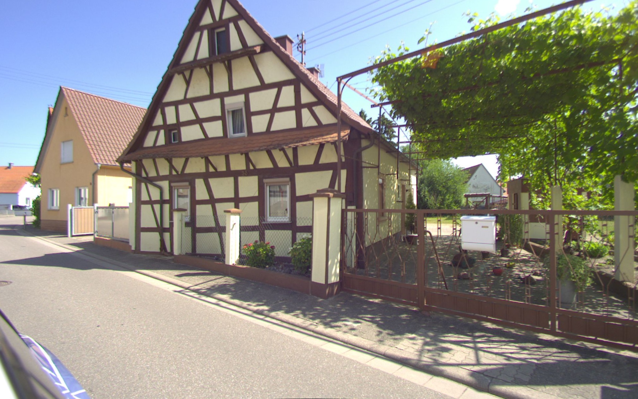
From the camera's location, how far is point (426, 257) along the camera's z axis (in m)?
9.54

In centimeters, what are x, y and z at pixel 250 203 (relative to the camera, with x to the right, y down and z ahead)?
(-167, 14, 865)

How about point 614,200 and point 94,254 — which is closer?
point 614,200

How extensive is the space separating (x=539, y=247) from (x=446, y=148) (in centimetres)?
467

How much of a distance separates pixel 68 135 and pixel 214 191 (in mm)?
15425

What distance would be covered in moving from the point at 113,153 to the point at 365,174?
16.4 meters

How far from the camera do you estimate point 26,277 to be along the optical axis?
290 inches

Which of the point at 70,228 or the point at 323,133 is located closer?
the point at 323,133

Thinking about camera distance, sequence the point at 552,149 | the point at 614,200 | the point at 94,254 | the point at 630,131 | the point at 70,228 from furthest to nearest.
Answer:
the point at 70,228
the point at 94,254
the point at 552,149
the point at 614,200
the point at 630,131

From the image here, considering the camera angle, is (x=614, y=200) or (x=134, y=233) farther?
(x=134, y=233)

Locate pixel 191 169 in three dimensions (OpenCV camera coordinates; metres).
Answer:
(-3.47, -0.81, 9.40)

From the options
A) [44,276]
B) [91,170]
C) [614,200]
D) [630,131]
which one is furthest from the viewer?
[91,170]

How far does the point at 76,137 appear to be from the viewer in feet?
60.8

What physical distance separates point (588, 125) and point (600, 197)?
5.03 ft

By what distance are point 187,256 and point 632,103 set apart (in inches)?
398

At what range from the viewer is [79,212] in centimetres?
1638

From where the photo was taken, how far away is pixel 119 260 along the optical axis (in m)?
9.96

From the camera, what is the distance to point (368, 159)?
26.5 ft

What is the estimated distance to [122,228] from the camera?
443 inches

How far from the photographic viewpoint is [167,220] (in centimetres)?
978

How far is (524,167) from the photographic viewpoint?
11671 millimetres

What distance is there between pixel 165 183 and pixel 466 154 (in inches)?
481

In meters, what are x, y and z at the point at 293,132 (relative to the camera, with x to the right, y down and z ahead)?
(-0.49, -1.57, 8.11)
